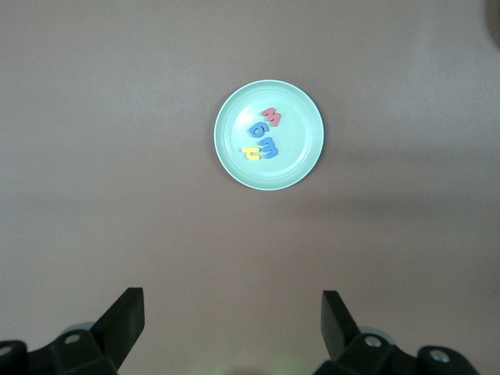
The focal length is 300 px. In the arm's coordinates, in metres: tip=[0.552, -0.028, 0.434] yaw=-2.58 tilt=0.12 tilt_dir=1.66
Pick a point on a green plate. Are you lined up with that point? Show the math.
Green plate: at (233, 117)
Going straight down, the gripper lands at: (258, 180)
Gap right in the picture ≈ -0.043 m
Gap up in the picture ≈ 0.119 m
Picture right, in the arm's axes = (cos(yaw), sin(yaw)) = (cos(-2.58), sin(-2.58)) = (-0.846, -0.533)
Picture up, in the arm's axes = (-sin(yaw), cos(yaw)) = (0.533, -0.846)
Move = gap right · picture right + gap up · picture up = -0.043 · (-0.846, -0.533) + 0.119 · (0.533, -0.846) = (0.100, -0.078) m
New position = tip + move = (0.552, -0.028) + (0.100, -0.078) = (0.652, -0.106) m
Length of the move = √(0.100² + (-0.078)²) = 0.127 m
Lined up (within 0.02 m)? 0.127 ≥ 0.02, so no
